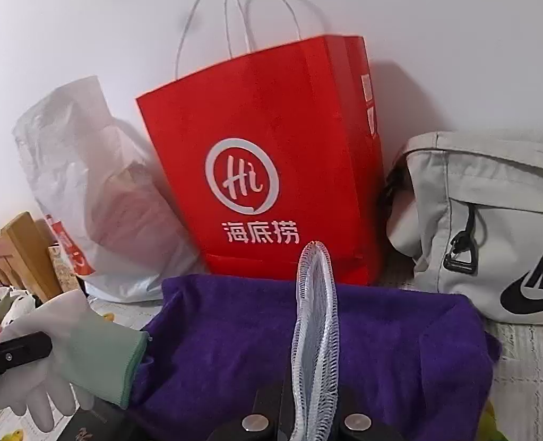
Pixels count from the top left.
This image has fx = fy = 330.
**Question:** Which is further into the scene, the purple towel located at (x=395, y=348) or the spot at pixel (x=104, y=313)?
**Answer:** spot at pixel (x=104, y=313)

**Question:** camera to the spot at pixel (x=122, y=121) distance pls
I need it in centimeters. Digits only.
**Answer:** 51.7

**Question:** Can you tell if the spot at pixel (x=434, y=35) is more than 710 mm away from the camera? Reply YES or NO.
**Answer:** NO

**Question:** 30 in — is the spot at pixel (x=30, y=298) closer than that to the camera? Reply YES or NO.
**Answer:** NO

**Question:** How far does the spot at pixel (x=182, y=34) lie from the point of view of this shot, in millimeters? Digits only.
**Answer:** 401

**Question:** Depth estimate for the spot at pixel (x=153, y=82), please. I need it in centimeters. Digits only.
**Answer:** 45.8

